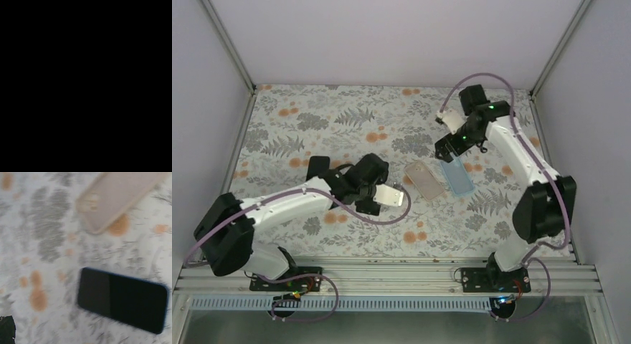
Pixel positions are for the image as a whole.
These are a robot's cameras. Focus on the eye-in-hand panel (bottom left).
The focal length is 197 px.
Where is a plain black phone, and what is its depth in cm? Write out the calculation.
Pixel: (122, 299)
Endpoints: (77, 290), (166, 310)
Span in pixels = √((166 − 77)² + (310 − 290)²) = 91 px
Real span ≈ 14.7 cm
Distance from the camera = focal length × real span ÷ span in pixels = 197 × 14.7 ÷ 91 = 31.8 cm
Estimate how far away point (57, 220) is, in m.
0.37
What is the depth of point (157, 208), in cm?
27.8
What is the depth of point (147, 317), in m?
0.28
